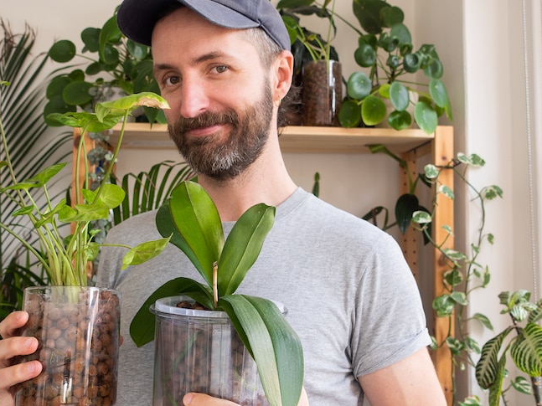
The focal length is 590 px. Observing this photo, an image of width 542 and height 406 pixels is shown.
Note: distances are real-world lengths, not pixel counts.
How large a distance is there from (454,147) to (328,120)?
39cm

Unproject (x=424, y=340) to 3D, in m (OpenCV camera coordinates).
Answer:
(0.23, 0.20, 0.88)

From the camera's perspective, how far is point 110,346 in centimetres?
64

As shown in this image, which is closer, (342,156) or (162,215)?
(162,215)

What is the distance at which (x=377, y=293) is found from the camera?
0.89 meters

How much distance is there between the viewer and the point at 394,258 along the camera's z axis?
0.93 m

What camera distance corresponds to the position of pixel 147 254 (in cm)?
64

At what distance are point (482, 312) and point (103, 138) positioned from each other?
117cm

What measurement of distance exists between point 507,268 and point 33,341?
1369 millimetres

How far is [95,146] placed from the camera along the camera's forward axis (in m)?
1.71

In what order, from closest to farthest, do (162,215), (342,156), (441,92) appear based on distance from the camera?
1. (162,215)
2. (441,92)
3. (342,156)

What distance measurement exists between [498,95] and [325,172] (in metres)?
0.61

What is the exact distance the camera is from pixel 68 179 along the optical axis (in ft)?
6.64

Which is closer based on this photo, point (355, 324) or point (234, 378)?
point (234, 378)

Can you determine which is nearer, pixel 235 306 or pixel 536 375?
pixel 235 306

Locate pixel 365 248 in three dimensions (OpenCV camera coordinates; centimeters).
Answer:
(15, 7, 92)

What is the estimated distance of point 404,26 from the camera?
5.83 feet

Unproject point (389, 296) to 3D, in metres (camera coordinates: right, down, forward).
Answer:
(0.18, 0.14, 0.89)

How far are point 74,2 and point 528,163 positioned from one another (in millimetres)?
1559

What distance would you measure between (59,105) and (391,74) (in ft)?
3.29

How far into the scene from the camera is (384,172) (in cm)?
204

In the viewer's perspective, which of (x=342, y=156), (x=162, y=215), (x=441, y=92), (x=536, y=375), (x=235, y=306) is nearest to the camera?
(x=235, y=306)

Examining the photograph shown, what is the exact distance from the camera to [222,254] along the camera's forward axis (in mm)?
628
